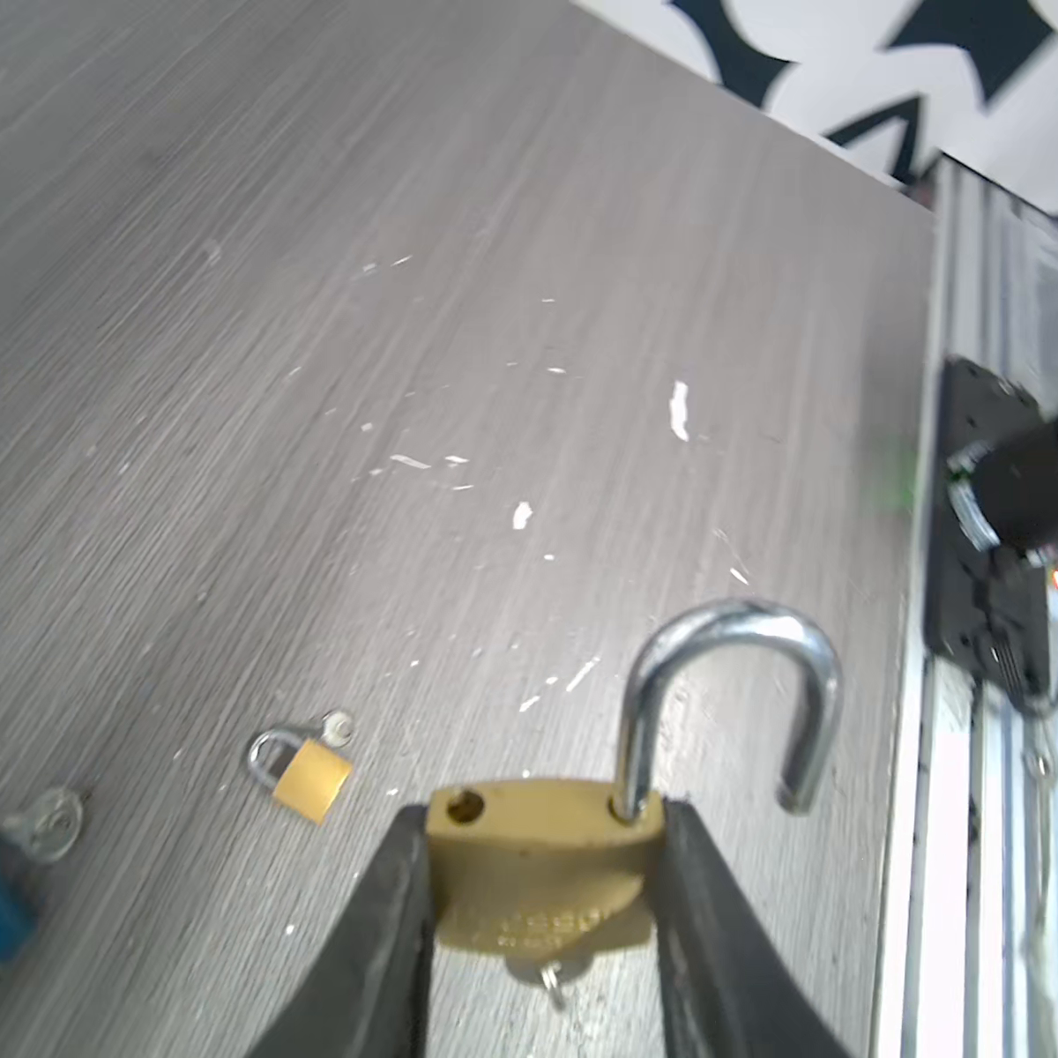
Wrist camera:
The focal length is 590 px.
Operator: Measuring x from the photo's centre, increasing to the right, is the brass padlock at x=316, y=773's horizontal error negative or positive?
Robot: negative
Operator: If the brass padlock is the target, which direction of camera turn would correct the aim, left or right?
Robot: left
